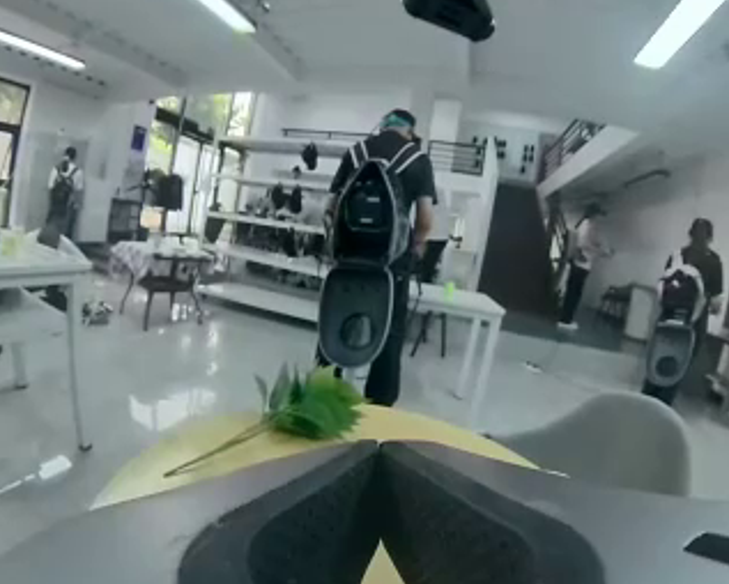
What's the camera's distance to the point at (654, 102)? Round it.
2.5 m
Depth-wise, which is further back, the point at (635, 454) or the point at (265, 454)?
the point at (635, 454)
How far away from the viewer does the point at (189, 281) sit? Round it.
3.2 m
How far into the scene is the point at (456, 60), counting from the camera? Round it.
2.8 m
